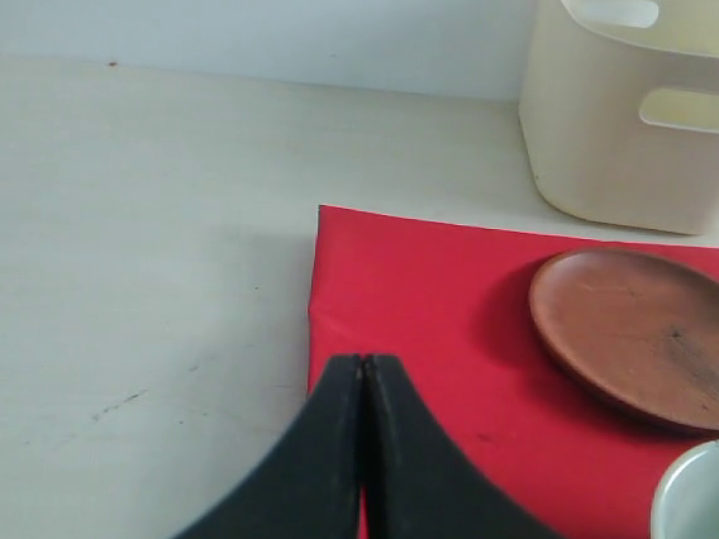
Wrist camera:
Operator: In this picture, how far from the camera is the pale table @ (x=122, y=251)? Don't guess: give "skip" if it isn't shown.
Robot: ~42.0 cm
